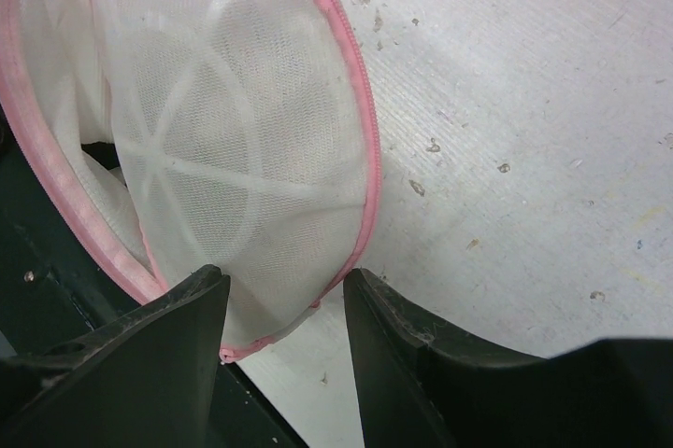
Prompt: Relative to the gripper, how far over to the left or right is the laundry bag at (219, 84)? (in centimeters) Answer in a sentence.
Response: The side offset from the fingertips to the laundry bag at (219, 84) works out to 1.9 cm to the left.

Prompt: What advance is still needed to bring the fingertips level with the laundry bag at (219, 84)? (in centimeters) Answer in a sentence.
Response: Counting only the direction the gripper points, the laundry bag at (219, 84) is ahead of the jaw tips by 2.9 cm.

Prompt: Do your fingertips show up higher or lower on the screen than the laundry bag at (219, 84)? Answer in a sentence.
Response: The fingertips are lower in the 2D image.

